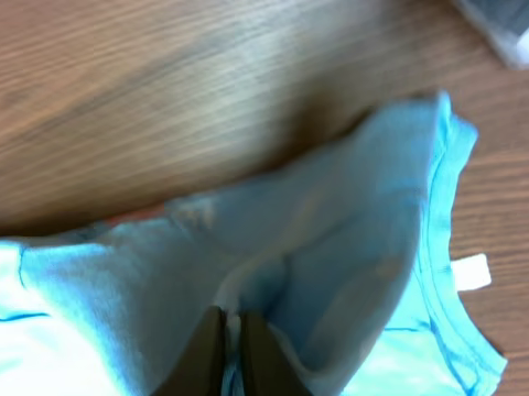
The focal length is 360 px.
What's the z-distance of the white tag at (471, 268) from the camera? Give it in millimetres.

Roughly 260 mm.

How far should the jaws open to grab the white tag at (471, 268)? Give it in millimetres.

Roughly 24 mm.

